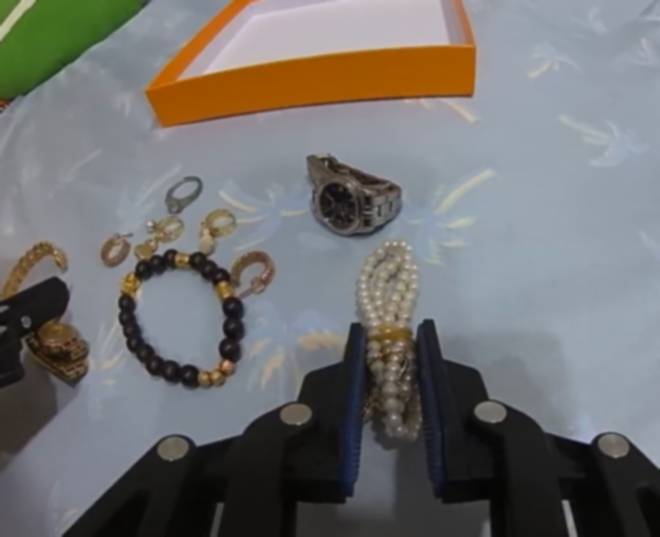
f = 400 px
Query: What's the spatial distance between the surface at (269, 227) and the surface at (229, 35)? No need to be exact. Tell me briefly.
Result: They're about 25 centimetres apart.
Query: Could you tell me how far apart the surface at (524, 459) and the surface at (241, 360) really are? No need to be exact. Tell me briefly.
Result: Close to 10 centimetres.
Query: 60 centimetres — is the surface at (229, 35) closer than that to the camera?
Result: Yep.
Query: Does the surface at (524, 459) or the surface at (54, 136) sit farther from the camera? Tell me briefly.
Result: The surface at (54, 136) sits farther back.
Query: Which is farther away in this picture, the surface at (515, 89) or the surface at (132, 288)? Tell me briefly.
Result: Probably the surface at (515, 89).
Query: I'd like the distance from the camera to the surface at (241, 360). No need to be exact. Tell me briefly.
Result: It's about 14 centimetres away.
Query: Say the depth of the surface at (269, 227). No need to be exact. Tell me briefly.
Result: 17 centimetres, roughly.
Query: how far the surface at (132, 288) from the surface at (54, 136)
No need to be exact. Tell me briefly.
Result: Best guess: 26 centimetres.
